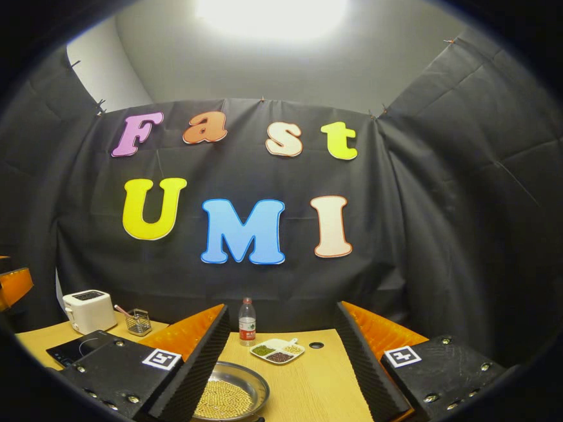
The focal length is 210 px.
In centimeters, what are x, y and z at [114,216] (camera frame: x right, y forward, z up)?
(-83.0, 79.0, -1.5)

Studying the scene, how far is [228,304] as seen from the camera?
2.488 feet

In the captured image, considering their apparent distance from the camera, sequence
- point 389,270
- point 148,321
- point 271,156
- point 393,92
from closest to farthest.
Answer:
point 148,321 → point 389,270 → point 271,156 → point 393,92

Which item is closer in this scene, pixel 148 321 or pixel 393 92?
pixel 148 321

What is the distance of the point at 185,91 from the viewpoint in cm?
212.1

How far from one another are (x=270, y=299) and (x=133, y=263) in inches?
25.75

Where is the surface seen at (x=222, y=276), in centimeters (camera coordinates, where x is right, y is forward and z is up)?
(-24.5, 79.3, -30.2)

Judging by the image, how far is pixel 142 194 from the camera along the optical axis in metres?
0.847

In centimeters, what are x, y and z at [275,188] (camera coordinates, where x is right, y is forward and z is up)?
(-2.6, 93.0, 11.5)

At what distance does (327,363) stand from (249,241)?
0.605 m

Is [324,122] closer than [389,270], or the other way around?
[389,270]

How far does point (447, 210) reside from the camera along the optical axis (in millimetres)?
600

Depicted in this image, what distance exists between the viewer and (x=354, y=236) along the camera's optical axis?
0.886 meters

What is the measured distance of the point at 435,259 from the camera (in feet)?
1.969

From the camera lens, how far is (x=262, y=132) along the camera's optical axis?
3.383ft

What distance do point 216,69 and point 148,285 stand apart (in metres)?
2.593

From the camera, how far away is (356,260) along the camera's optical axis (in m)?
0.849

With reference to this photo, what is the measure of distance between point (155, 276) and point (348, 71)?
2.670 meters

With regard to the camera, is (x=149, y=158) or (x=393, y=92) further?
(x=393, y=92)

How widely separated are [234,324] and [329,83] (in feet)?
8.921

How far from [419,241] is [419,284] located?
19.7cm

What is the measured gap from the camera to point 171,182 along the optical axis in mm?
890

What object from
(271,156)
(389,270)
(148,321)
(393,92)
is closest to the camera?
(148,321)
